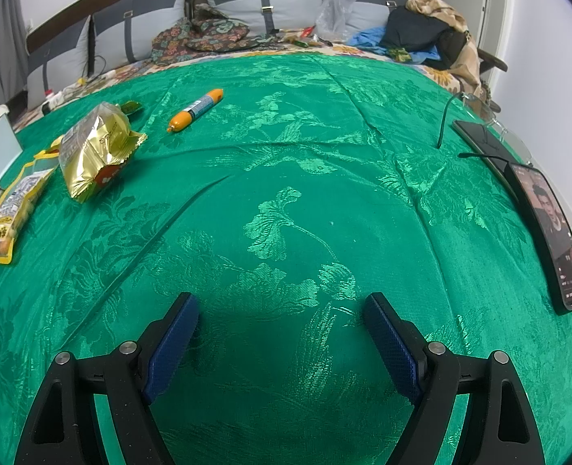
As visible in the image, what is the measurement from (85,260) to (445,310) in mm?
229

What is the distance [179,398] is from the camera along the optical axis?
0.090m

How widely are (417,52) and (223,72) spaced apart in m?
0.932

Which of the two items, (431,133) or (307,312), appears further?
(431,133)

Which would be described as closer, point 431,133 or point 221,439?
point 221,439

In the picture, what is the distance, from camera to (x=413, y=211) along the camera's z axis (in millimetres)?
158

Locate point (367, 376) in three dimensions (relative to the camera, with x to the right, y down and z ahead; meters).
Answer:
(0.038, 0.067, 0.098)

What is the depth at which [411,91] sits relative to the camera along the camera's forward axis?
31.4cm

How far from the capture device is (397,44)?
0.766 m

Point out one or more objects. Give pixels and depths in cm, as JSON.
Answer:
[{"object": "crinkled gold bag", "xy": [96, 148], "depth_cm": 13.9}, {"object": "orange sausage stick", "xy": [196, 109], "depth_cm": 23.4}]

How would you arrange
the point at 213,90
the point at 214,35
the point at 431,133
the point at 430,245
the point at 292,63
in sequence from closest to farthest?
the point at 430,245, the point at 431,133, the point at 213,90, the point at 292,63, the point at 214,35

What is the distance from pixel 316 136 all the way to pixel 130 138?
15.5 centimetres

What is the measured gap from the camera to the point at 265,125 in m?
0.225

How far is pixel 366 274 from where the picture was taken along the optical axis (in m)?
0.131

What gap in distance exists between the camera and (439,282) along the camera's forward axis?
12.6 centimetres

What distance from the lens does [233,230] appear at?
0.149m

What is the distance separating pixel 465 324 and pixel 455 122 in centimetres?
25.7

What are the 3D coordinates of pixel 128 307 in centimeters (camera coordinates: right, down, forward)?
(-8.7, 4.2, 11.6)
